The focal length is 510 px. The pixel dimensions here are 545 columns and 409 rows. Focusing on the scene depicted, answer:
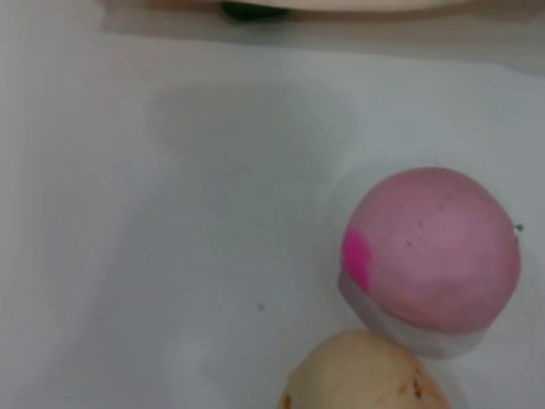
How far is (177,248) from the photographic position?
0.228 m

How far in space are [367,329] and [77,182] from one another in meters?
0.148

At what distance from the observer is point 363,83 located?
242 millimetres

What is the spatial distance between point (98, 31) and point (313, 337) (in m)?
0.188

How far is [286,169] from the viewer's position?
23.4cm

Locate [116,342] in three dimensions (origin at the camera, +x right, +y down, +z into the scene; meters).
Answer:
(-0.068, 0.057, 0.218)

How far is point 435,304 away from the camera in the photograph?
0.552 feet

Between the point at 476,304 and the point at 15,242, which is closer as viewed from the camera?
the point at 476,304

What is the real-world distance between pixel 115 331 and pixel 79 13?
16.6cm

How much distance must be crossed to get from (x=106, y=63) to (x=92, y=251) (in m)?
0.097

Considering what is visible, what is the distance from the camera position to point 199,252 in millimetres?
226

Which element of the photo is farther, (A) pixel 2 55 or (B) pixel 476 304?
(A) pixel 2 55

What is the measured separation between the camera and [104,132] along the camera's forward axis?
250mm

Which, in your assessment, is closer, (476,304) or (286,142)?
(476,304)

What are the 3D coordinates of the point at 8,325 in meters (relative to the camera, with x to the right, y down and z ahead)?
(-0.117, 0.052, 0.226)

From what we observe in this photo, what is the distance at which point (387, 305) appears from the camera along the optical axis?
0.177 meters

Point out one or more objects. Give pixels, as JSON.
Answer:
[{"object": "pastry", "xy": [366, 378]}]

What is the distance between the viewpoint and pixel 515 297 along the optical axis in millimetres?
206
